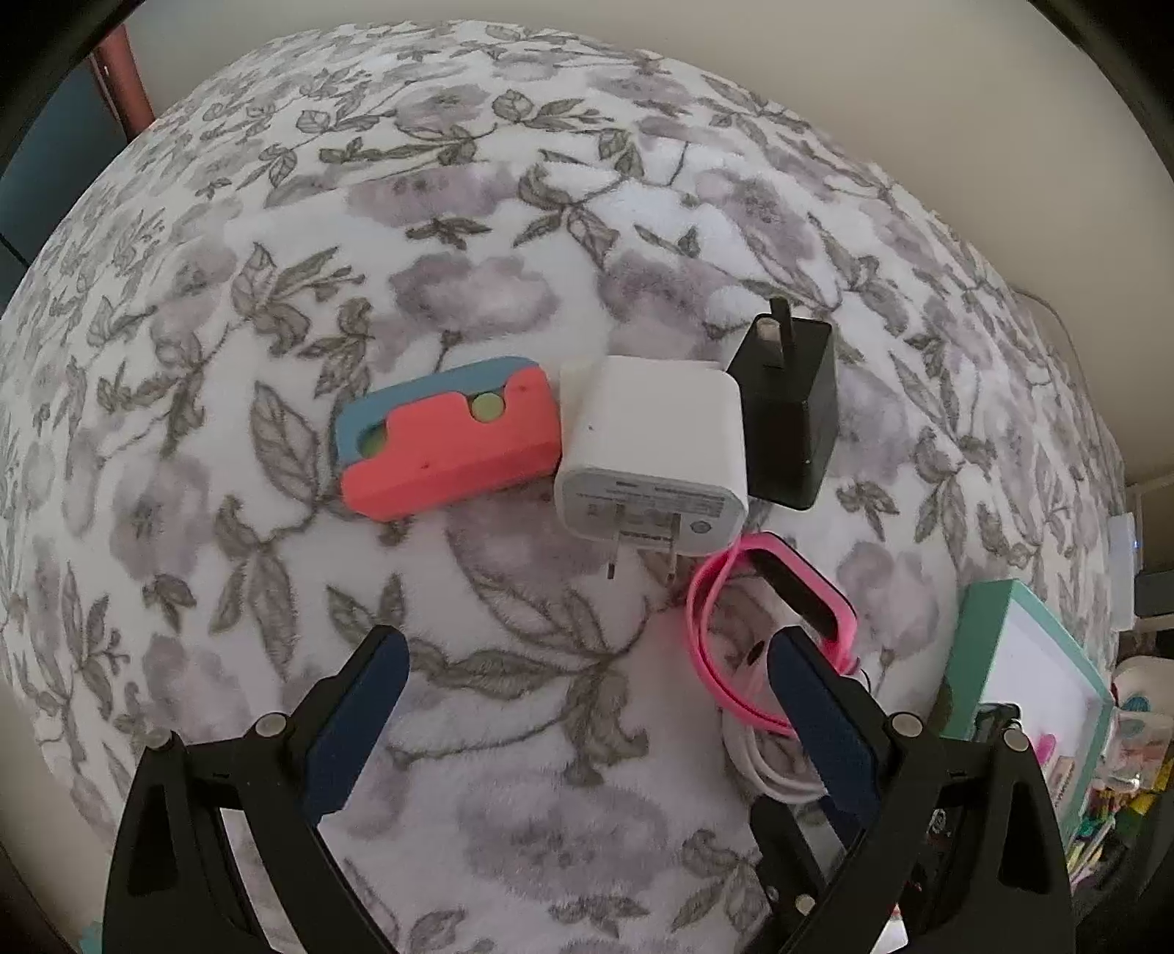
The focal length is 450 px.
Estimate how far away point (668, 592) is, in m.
0.147
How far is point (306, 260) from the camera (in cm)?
15.6
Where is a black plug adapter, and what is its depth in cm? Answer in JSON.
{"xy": [788, 417], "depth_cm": 11.4}
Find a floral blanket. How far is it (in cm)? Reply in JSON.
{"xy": [513, 221], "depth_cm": 17.1}
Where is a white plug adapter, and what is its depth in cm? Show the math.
Pixel: (652, 455)
Opposite edges: (564, 450), (745, 462)
Span in the image = √((745 − 564)² + (462 − 450)²) = 181 px
Physical span ≈ 4.0 cm
Distance = focal length × physical span / span in the image = 450 × 4.0 / 181 = 9.9 cm
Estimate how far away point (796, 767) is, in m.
0.136
